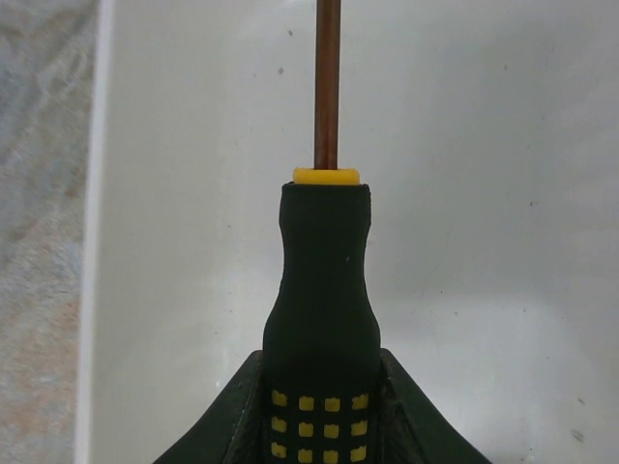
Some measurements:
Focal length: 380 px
Which object, the point at (380, 124) or the point at (100, 74), has more distance to the camera?
the point at (100, 74)
Next, the distance between the point at (159, 418) and the point at (380, 124). In millimeters, please.
approximately 160 millimetres
which of the point at (90, 217) and the point at (501, 244) does the camera see from farther away
the point at (90, 217)
What depth does the camera see the point at (486, 390) at? In millimeters, please.
approximately 145 millimetres
Give the depth of the point at (159, 418) relative to the camera. In millimeters, please.
approximately 166 millimetres
